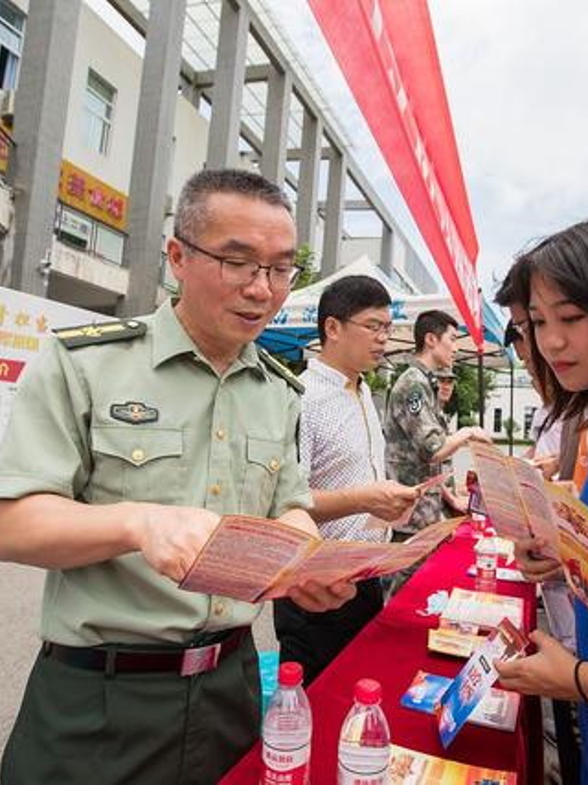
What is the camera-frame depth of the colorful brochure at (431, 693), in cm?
141.9
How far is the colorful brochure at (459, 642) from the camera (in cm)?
177.2
